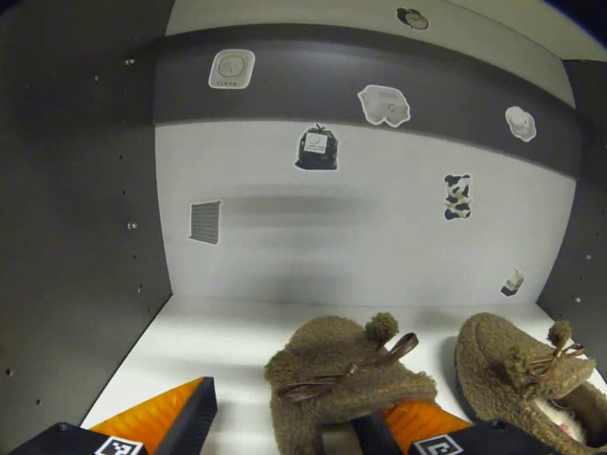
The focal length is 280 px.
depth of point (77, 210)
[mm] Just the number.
139
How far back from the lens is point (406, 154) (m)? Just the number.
0.244
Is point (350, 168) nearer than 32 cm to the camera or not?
Yes.
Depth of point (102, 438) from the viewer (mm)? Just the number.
48
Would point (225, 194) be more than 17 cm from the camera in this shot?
Yes.
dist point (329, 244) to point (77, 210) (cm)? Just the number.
22.5
